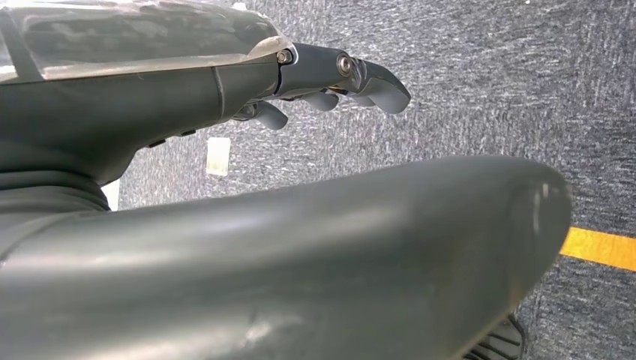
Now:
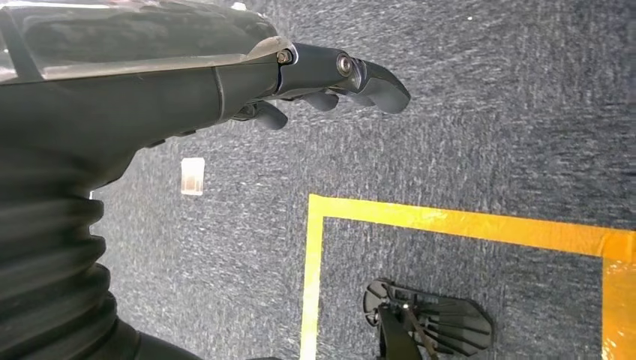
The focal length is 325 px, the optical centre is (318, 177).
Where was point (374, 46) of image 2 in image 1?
[416, 30]
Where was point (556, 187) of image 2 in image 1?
[611, 196]
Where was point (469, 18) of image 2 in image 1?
[527, 2]
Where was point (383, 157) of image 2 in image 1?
[417, 150]
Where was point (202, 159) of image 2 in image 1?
[228, 139]
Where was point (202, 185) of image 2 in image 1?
[227, 166]
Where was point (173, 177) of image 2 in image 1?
[199, 156]
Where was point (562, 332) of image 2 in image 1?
[603, 352]
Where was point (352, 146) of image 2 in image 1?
[385, 136]
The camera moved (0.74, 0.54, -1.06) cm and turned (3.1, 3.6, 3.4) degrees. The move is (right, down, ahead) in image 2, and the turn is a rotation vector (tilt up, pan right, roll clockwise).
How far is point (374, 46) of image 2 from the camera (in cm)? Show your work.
Match in image 1: (416, 30)
Lens distortion: small
With the camera's turn undone = (416, 30) rotated by (-3.1, -3.6, -3.4) degrees = (384, 48)
Parallax in x = 384 - 374 = 10 px
Pixels from centre = 384 - 318 = 66 px
Depth = (focal length * move right - pixels from centre * move ahead) / parallax = (325 * 0.74 - 66 * (-1.06)) / 10 = (240.5 - (-69.96)) / 10 = 310.46 / 10 = 31.0 cm
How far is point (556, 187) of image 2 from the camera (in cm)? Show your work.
Match in image 1: (611, 196)
Lens distortion: small
With the camera's turn undone = (611, 196) rotated by (-3.1, -3.6, -3.4) degrees = (578, 196)
Parallax in x = 578 - 556 = 22 px
Pixels from centre = 578 - 318 = 260 px
Depth = (focal length * move right - pixels from centre * move ahead) / parallax = (325 * 0.74 - 260 * (-1.06)) / 22 = (240.5 - (-275.6)) / 22 = 516.1 / 22 = 23.5 cm
